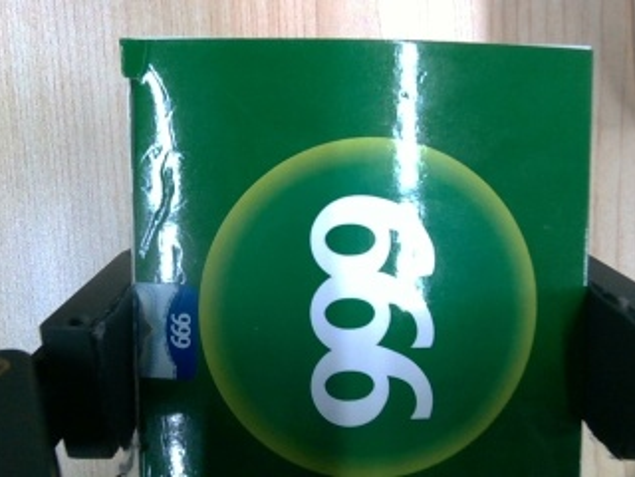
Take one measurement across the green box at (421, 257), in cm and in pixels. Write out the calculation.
Actual span ≈ 7.6 cm
Endpoints: (136, 256), (585, 259)
Span in the image = √((585 − 136)² + (259 − 256)²) = 449 px
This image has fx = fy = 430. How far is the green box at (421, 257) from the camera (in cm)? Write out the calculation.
Depth = focal length × actual span / span in the image = 430 × 7.6 / 449 = 7.3 cm
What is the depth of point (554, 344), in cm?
7.5
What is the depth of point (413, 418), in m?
0.075
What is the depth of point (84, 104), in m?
0.136
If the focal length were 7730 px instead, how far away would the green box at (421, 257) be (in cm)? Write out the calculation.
Depth = focal length × actual span / span in the image = 7730 × 7.6 / 449 = 130.8 cm
